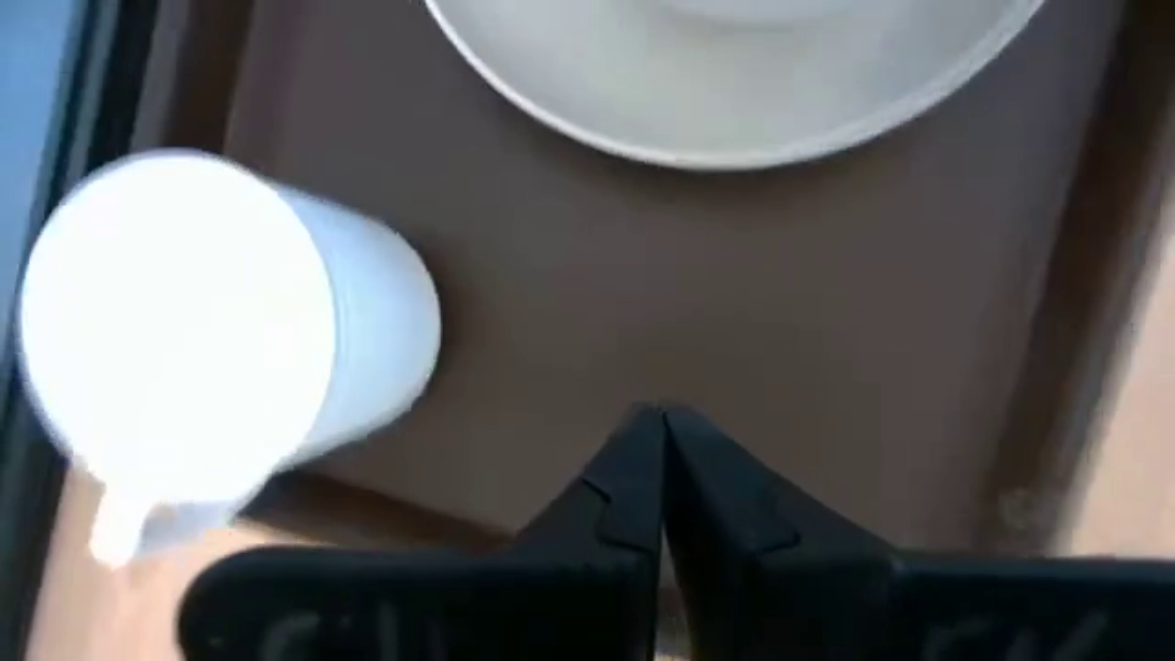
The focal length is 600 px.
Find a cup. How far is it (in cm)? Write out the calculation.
Location: (230, 313)
Edge pixels: (154, 152), (283, 468)
Size in the image = √((283 - 154)² + (468 - 152)²) = 341 px
Actual size ≈ 9.0 cm
Depth = focal length × actual size / size in the image = 600 × 9.0 / 341 = 15.8 cm
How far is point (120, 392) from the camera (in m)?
0.157
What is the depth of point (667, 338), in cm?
22.3
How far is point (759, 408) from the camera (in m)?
0.220
